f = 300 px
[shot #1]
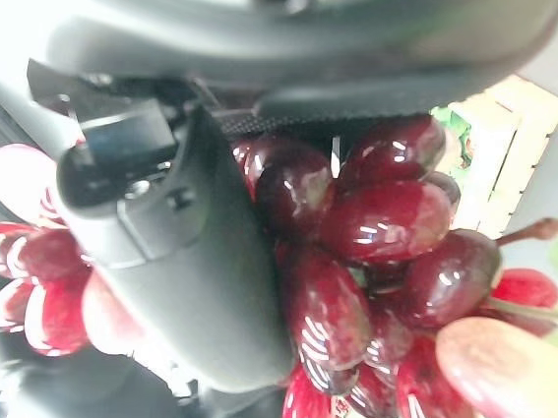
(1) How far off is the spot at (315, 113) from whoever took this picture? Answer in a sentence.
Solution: The camera is separated from the spot at (315, 113) by 6.2 centimeters.
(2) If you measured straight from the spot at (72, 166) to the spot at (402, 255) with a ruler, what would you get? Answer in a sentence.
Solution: The spot at (402, 255) lies at a distance from the spot at (72, 166) of about 7.7 centimeters.
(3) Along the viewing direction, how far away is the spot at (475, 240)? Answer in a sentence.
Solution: In camera coordinates, the spot at (475, 240) has a depth of 8.2 centimeters.
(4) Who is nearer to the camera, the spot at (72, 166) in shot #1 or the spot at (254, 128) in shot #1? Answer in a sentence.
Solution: Of the spot at (72, 166) in shot #1 and the spot at (254, 128) in shot #1, the camera is closer to the spot at (72, 166) in shot #1.
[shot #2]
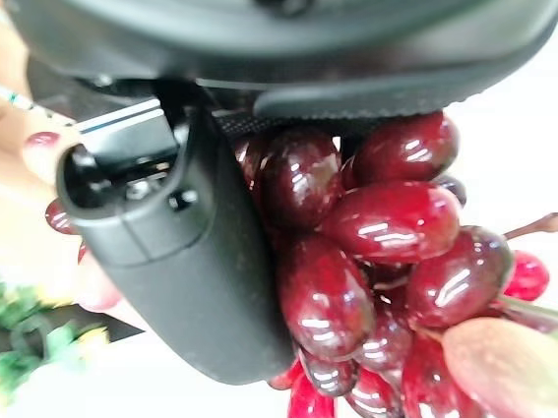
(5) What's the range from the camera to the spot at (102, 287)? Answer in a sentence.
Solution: The distance from the camera to the spot at (102, 287) is 10.2 centimeters.
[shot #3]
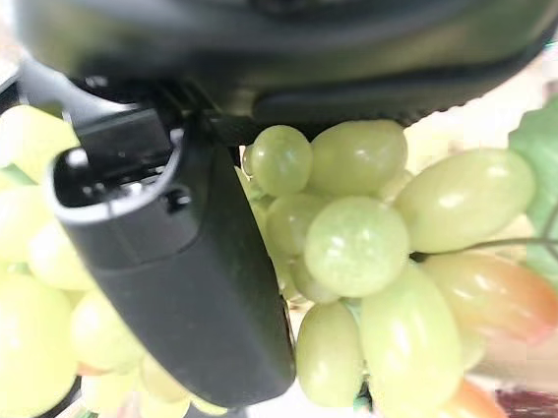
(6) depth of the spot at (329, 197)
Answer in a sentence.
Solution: The depth of the spot at (329, 197) is 8.9 centimeters.
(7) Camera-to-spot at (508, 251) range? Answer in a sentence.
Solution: Seen from the camera, the spot at (508, 251) lies at a depth of 7.3 centimeters.
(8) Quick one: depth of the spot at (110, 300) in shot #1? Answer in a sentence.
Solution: The camera sees the spot at (110, 300) in shot #1 at a depth of 8.3 centimeters.
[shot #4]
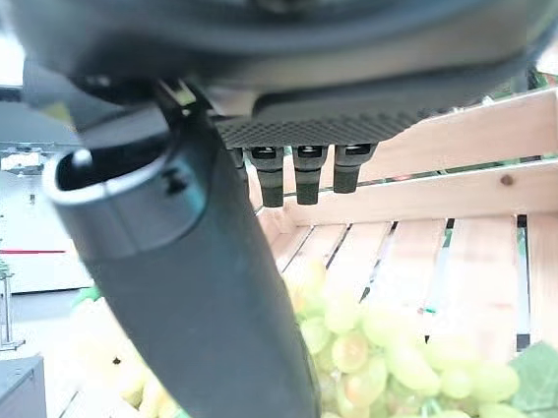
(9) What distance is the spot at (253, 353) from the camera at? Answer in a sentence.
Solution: The range from the camera to the spot at (253, 353) is 6.0 centimeters.
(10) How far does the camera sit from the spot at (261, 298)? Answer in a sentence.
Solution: The estimated depth of the spot at (261, 298) from the camera is 6.0 centimeters.
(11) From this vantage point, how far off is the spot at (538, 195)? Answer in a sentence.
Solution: Measured from the camera, the spot at (538, 195) is 24.7 centimeters away.
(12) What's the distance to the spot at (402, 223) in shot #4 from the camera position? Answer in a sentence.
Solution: The z-distance from the camera to the spot at (402, 223) in shot #4 is 32.4 centimeters.
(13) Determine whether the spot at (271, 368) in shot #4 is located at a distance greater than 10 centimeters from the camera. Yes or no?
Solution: no
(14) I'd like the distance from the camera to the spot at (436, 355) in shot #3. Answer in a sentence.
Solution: The spot at (436, 355) in shot #3 lies at roughly 6.8 centimeters from the camera.
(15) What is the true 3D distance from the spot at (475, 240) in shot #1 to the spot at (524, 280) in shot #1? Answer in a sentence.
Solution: The distance from the spot at (475, 240) in shot #1 to the spot at (524, 280) in shot #1 is 3.2 centimeters.
